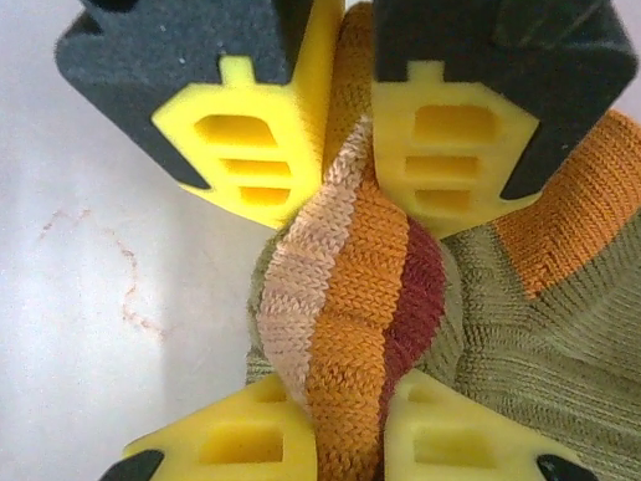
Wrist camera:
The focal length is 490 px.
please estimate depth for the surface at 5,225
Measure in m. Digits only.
0.11
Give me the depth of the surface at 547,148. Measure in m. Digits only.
0.06
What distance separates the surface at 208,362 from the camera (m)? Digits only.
0.11
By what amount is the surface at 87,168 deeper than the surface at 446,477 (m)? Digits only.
0.05
